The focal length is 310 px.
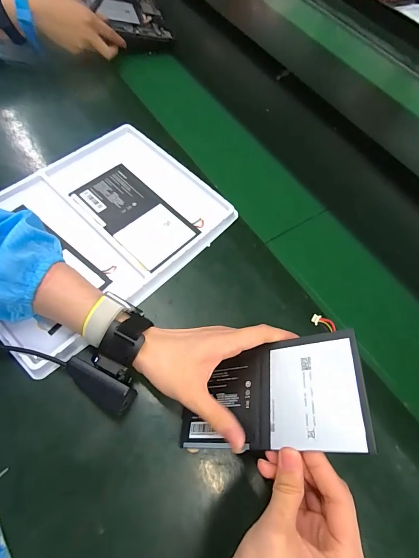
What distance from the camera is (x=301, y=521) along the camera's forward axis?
23.8 centimetres

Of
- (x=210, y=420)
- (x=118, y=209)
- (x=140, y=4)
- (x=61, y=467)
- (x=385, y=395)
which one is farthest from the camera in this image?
(x=140, y=4)

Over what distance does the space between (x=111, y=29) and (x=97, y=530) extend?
0.743 m

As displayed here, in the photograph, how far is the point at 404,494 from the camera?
30.4cm

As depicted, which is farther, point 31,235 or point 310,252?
point 310,252

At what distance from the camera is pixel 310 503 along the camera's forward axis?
24.5cm

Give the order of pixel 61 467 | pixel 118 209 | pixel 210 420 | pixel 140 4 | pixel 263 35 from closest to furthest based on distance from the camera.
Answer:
1. pixel 210 420
2. pixel 61 467
3. pixel 118 209
4. pixel 140 4
5. pixel 263 35

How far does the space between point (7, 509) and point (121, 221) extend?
323 mm

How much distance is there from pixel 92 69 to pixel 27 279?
1.558ft

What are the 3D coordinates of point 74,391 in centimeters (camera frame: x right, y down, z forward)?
(-14.2, 11.8, 32.3)

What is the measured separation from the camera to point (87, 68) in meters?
0.571

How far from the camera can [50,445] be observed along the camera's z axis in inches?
11.63

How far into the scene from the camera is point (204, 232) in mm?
415

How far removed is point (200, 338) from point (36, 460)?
0.193 metres

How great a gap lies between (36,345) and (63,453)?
112 millimetres

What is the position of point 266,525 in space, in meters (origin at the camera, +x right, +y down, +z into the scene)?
(0.038, 0.167, 0.208)

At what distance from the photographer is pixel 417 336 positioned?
0.429 m

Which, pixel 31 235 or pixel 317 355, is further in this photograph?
pixel 31 235

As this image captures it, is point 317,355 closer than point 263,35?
Yes

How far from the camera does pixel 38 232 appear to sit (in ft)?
1.066

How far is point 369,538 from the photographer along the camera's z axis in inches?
11.29

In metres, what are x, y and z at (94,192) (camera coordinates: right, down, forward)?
(-0.164, -0.123, 0.436)

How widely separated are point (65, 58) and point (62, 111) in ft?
0.323
